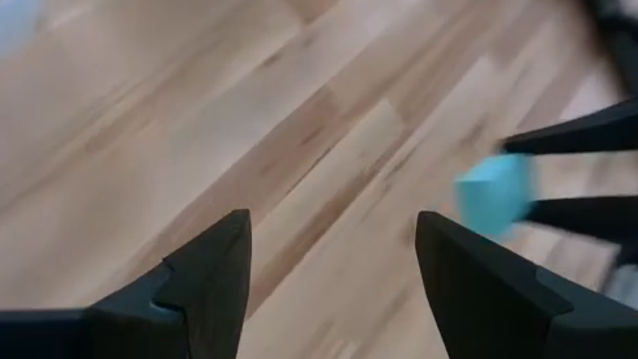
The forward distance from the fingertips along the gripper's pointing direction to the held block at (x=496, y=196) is 0.075 m.
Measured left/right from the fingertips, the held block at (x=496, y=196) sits 0.074 m right.
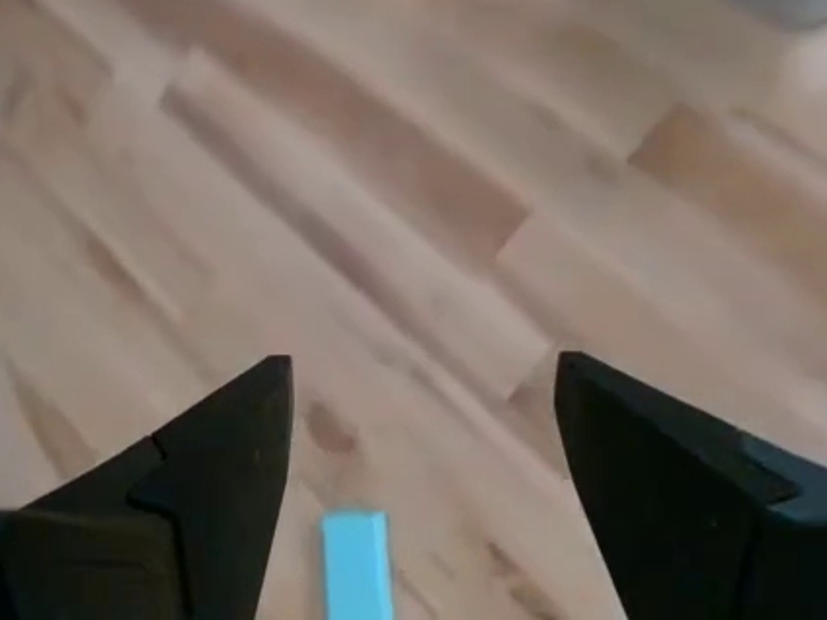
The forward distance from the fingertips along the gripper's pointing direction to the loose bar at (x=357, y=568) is 0.140 m.
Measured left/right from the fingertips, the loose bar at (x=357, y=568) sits 0.018 m left.
